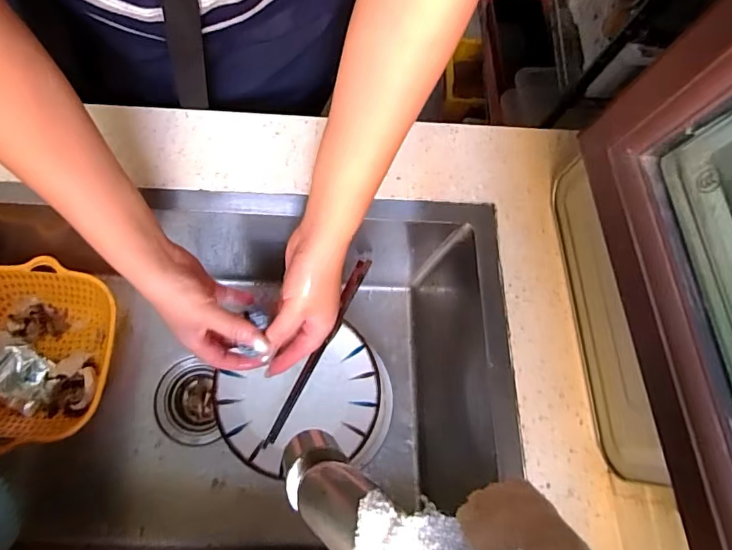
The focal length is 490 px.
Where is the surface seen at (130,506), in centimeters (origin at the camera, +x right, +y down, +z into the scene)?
(-28.7, 28.0, 57.6)

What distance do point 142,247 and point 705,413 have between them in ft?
1.28

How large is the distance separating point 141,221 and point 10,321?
341mm

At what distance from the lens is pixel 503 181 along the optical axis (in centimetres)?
54.4

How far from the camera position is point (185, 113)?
1.644 feet

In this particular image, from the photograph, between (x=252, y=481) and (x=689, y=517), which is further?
(x=252, y=481)

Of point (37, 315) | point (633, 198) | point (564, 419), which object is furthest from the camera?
point (37, 315)

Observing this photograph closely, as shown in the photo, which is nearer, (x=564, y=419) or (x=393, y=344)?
(x=564, y=419)

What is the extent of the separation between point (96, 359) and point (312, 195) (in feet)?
1.27

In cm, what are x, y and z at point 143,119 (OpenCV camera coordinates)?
(-24.0, -16.8, 49.2)

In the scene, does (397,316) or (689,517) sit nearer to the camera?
(689,517)

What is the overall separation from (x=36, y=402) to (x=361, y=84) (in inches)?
21.61

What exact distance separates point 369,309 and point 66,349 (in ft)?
1.34

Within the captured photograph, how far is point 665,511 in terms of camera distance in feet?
1.39

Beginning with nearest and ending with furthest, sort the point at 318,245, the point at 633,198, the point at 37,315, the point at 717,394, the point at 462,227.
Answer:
the point at 717,394
the point at 633,198
the point at 318,245
the point at 462,227
the point at 37,315

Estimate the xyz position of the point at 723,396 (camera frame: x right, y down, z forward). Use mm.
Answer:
(173, 58, 266)

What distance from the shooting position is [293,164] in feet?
1.66

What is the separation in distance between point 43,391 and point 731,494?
663 mm

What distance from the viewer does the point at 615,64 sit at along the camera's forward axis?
714mm

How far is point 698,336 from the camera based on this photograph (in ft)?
0.90

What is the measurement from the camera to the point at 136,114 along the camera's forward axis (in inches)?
19.30

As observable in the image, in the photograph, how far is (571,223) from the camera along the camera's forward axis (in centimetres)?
51.1

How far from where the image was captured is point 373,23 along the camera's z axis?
0.37 m
